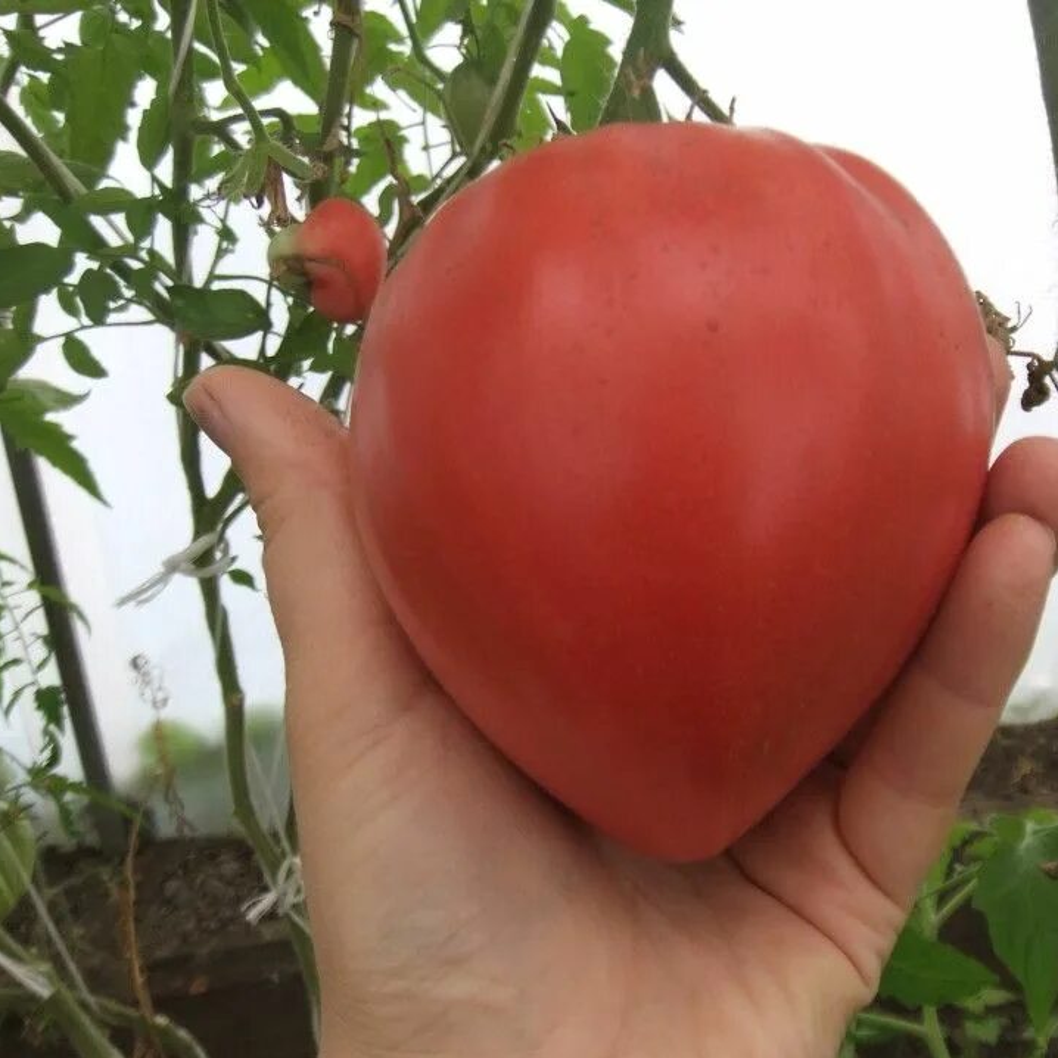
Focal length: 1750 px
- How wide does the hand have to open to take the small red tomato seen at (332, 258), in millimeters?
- about 28 mm
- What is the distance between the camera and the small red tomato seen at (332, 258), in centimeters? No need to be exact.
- about 44 cm
